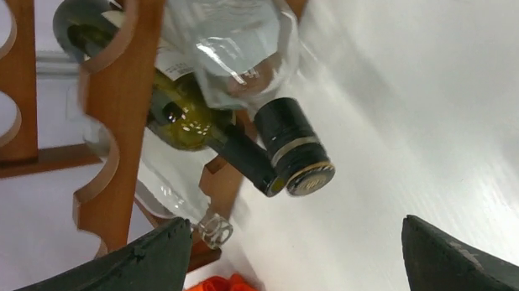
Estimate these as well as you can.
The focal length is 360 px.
If I put my fingers on the left side of the scalloped rail @ (x=114, y=94), from the camera's view, are they between the scalloped rail @ (x=114, y=94) and the wine bottle @ (x=233, y=18)?
=> no
If the photo is revealed on screen with an upward wipe, which of the wine bottle @ (x=233, y=18) or the scalloped rail @ (x=114, y=94) shows up first?
=> the scalloped rail
If this image were rotated 180 degrees, on which side of the scalloped rail @ (x=114, y=94) would the wine bottle @ (x=233, y=18) be, right or left?
=> left
Holding the label @ (x=171, y=64) still, which way must the gripper be shifted, left or right as the camera sees it, to end up at the label @ (x=171, y=64)?
=> left
